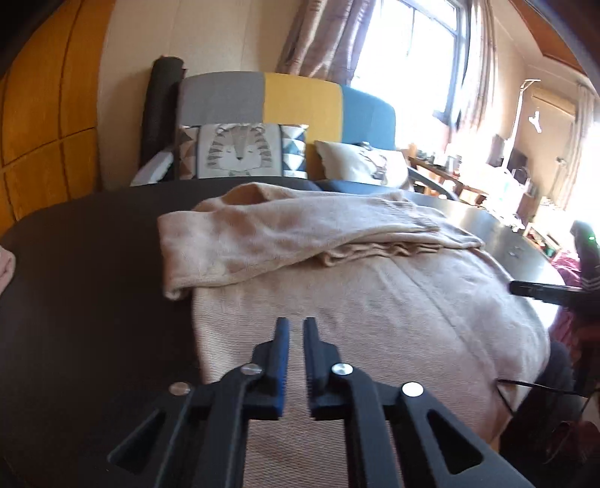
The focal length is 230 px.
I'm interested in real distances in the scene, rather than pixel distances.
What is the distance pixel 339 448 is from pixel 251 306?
12.3 cm

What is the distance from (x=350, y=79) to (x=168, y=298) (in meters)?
1.29

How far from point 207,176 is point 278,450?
32.53 inches

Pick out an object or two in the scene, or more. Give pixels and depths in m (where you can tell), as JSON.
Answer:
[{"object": "dark round table", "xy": [75, 282]}, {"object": "beige knit sweater", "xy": [375, 319], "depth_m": 0.180}]

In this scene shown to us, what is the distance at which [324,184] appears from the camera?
19.43 inches

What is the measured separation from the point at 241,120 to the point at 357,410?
1005 millimetres

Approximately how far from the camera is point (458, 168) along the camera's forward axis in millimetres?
1227

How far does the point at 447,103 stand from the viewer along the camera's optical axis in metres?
1.28

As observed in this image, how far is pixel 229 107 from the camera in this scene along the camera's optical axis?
77.0 centimetres

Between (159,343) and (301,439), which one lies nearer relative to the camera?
(301,439)

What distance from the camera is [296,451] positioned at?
0.312 feet

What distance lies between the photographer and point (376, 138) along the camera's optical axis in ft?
3.37

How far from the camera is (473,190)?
110.8cm

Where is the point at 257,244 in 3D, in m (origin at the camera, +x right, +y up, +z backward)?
(-0.038, 0.017, -0.227)

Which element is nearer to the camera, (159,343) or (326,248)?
(159,343)

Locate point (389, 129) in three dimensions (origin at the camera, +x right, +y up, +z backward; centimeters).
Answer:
(51.5, 72.6, -103.4)

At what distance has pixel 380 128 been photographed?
3.326ft

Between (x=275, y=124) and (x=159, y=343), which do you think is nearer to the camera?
(x=159, y=343)
